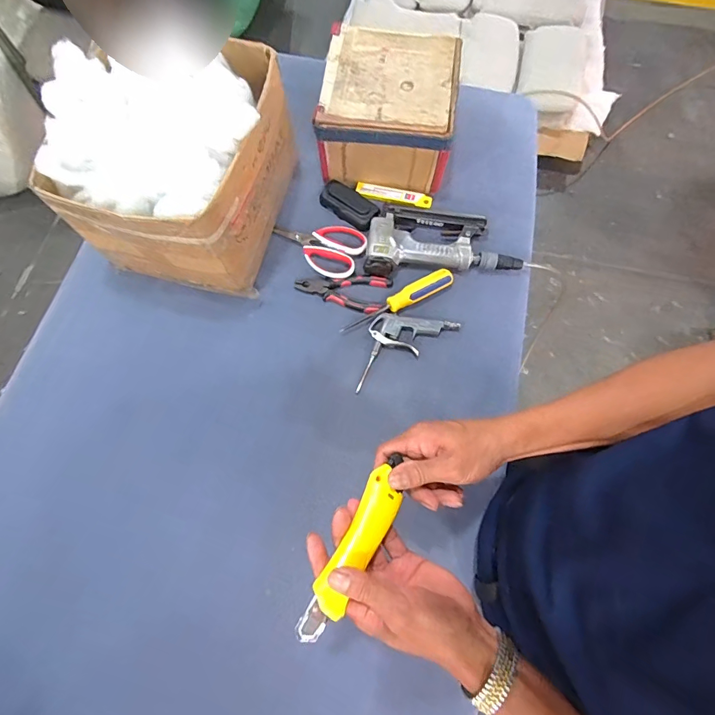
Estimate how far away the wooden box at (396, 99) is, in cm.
69.8
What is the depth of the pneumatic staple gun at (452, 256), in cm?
67.7
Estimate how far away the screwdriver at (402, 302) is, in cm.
64.7
